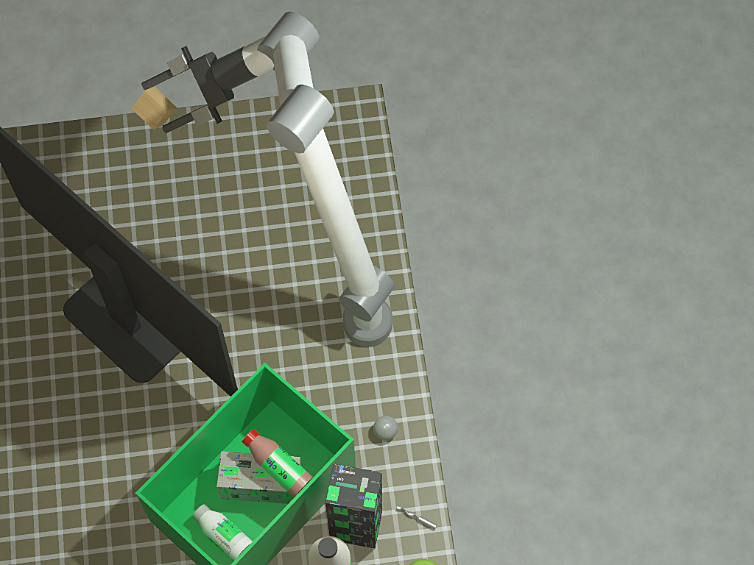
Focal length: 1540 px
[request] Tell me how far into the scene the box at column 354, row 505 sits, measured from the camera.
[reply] about 240 cm
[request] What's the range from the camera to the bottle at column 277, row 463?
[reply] about 253 cm
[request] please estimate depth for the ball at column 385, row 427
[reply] about 265 cm
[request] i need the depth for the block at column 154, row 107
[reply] about 251 cm
